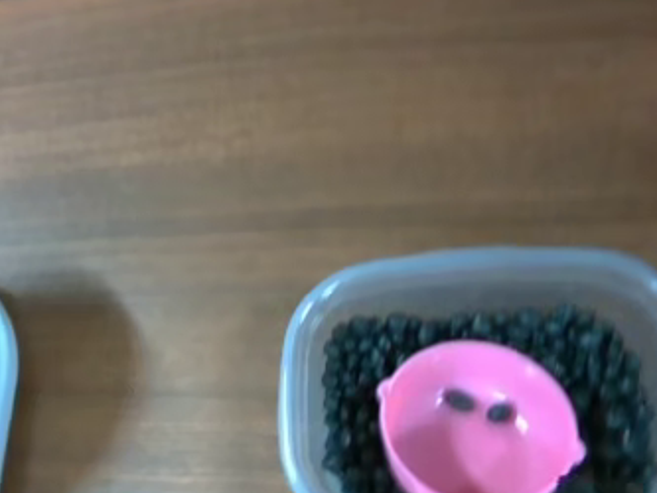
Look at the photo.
> distance from camera to the spot at pixel column 221, row 200?
A: 26.3 cm
B: 39.4 cm
B: 39.4 cm
> How far does the spot at pixel column 131, row 367 lie from the point of view of this shot?
A: 74.1 cm
B: 51.3 cm
C: 35.6 cm
C: 35.6 cm
> Say which is nearer to the lens: the spot at pixel column 75, row 101 or the spot at pixel column 371, row 243.
A: the spot at pixel column 75, row 101
B: the spot at pixel column 371, row 243
B: the spot at pixel column 371, row 243
> How far into the scene is the spot at pixel column 385, row 269, counting from the camera?
A: 27.9 cm
B: 13.4 cm
A: 27.9 cm
> If I'm looking through this camera, how far away is the spot at pixel column 440, row 166?
A: 104.5 cm
B: 38.0 cm
C: 63.0 cm
B: 38.0 cm
> Depth estimate for the spot at pixel column 239, row 158, please.
A: 40.4 cm
B: 86.4 cm
A: 40.4 cm
